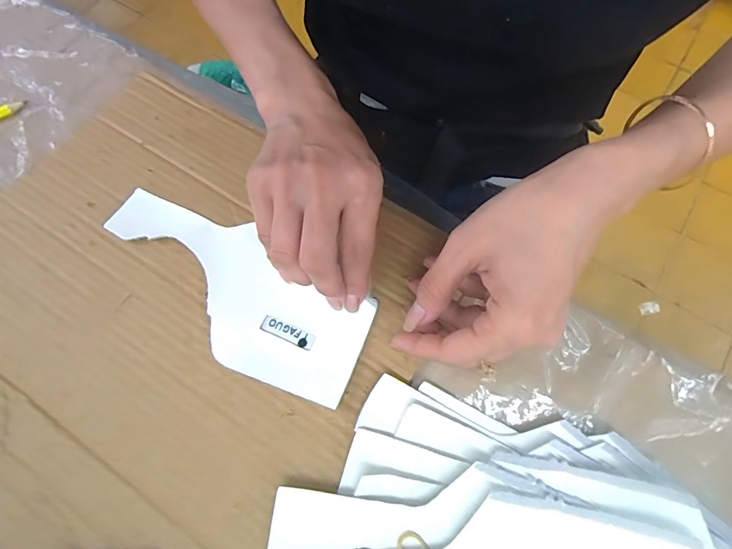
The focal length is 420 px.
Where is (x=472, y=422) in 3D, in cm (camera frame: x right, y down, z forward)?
(6.0, 8.4, 23.9)

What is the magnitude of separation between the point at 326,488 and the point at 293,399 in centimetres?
5.1

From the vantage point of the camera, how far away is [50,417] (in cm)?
24.3

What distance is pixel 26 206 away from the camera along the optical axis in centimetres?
29.0

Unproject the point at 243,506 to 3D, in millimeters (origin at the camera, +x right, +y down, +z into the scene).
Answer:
(-65, 124, 225)

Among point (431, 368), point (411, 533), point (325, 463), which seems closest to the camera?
point (411, 533)

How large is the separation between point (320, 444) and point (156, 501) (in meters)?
0.092

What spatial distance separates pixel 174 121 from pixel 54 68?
0.405ft

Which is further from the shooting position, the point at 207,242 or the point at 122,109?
the point at 122,109

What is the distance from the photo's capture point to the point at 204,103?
0.329 m

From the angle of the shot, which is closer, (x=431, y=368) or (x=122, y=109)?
(x=431, y=368)

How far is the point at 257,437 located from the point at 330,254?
11.3 cm

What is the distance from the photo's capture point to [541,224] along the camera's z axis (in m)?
0.201

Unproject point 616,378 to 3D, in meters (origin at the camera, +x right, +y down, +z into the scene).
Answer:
(0.151, 0.063, 0.254)

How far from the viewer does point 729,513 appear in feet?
0.745

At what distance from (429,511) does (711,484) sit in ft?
0.535

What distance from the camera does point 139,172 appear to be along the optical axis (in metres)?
0.301

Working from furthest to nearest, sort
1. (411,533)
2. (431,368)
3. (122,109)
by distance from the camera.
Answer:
(122,109) → (431,368) → (411,533)

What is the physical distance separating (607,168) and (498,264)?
7.0 cm

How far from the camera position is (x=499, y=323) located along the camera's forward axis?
198 millimetres

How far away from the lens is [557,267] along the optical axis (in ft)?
0.653

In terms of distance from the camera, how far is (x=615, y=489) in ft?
0.686
